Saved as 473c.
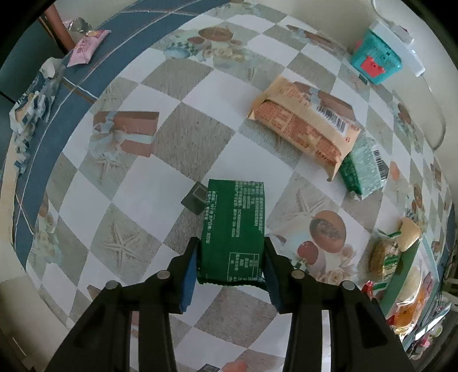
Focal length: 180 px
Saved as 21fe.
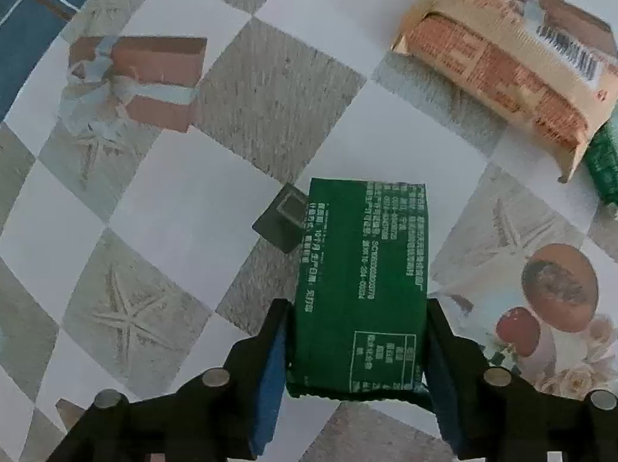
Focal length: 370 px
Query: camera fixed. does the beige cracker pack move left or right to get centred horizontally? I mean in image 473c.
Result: Left
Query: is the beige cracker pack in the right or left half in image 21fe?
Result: Right
